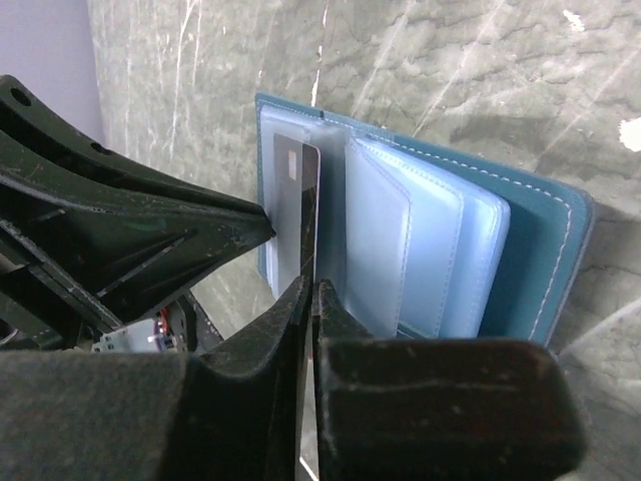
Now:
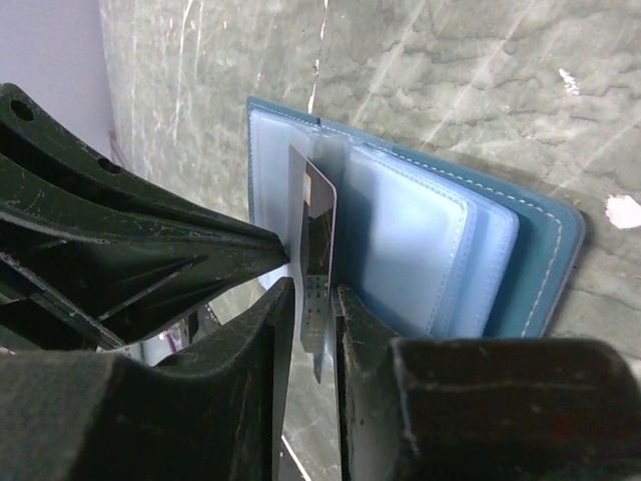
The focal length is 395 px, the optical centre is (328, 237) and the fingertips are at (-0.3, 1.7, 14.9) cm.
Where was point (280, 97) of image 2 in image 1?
[283, 90]
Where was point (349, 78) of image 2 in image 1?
[353, 58]
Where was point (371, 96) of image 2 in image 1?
[376, 71]
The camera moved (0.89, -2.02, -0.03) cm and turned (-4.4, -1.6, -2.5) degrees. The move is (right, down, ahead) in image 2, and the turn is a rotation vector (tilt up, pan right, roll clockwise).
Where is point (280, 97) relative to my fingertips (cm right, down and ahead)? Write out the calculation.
Match in image 1: (283, 90)
Lens distortion: small
Without the rotation = (283, 90) rotated by (4.4, 1.6, 2.5) degrees = (300, 53)
Parallax in y = 53 - 97 = -44 px
Pixels from centre = 53 - 237 = -184 px
Depth = (focal length * move down - pixels from centre * move ahead) / parallax = (395 * (-2.02) - (-184) * (-0.03)) / (-44) = (-797.9 - 5.52) / (-44) = -803.42 / (-44) = 18.3 cm
Right of the camera = (x - centre x) * depth / focal length = (280 - 328) * 18.3 / 395 = -2.2 cm
Down from the camera = (y - centre y) * depth / focal length = (97 - 237) * 18.3 / 395 = -6.5 cm
Offset = (right, down, depth) - fingertips = (-2.2, -6.5, 18.3) - (-0.3, 1.7, 14.9) = (-1.9, -8.2, 3.4) cm
Would closing now pinch that exact spot? no
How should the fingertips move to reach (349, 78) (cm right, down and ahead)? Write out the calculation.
Match in image 1: (353, 58)
Lens distortion: small
Without the rotation = (353, 58) rotated by (4.4, 1.6, 2.5) degrees = (374, 21)
Parallax in y = 21 - 78 = -57 px
Pixels from centre = 21 - 237 = -216 px
Depth = (focal length * move down - pixels from centre * move ahead) / parallax = (395 * (-2.02) - (-216) * (-0.03)) / (-57) = (-797.9 - 6.48) / (-57) = -804.38 / (-57) = 14.1 cm
Right of the camera = (x - centre x) * depth / focal length = (349 - 328) * 14.1 / 395 = 0.7 cm
Down from the camera = (y - centre y) * depth / focal length = (78 - 237) * 14.1 / 395 = -5.7 cm
Offset = (right, down, depth) - fingertips = (0.7, -5.7, 14.1) - (-0.3, 1.7, 14.9) = (1.0, -7.4, -0.8) cm
Would closing now pinch that exact spot? no
